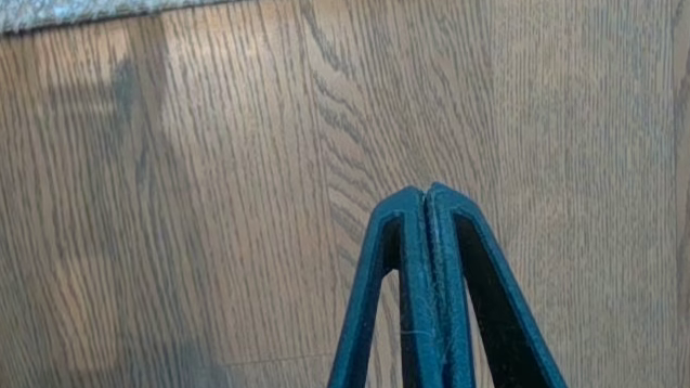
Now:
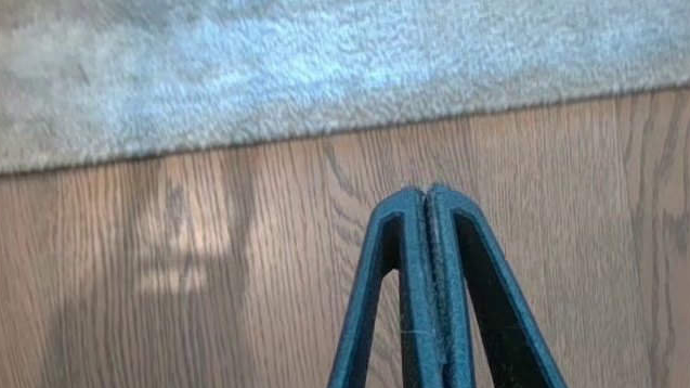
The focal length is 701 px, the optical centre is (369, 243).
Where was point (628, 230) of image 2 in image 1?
[669, 112]
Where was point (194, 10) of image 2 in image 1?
out of view
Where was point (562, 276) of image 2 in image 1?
[586, 167]
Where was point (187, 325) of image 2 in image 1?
[150, 223]
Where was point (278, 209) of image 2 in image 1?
[248, 87]
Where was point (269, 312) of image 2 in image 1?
[243, 208]
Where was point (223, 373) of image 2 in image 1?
[195, 276]
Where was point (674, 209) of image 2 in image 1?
out of view
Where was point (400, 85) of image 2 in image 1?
out of view
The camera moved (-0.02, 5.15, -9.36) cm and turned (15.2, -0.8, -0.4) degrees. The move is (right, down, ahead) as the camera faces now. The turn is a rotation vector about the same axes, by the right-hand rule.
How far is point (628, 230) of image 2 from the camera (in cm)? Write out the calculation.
Match in image 1: (669, 112)
Lens distortion: small
Corrected for the turn = (669, 112) rotated by (-15.2, 0.8, 0.4) degrees = (677, 301)
Shift in y = 301 - 230 = 71 px
Pixels from centre = 301 - 243 = 58 px
Depth = (focal length * move down - pixels from centre * move ahead) / shift = (701 * 5.15 - 58 * (-9.36)) / 71 = (3610.15 - (-542.88)) / 71 = 4153.03 / 71 = 58.5 cm
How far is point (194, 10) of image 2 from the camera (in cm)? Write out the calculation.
Match in image 1: out of view, so can't triangulate
Depth: about 59.6 cm
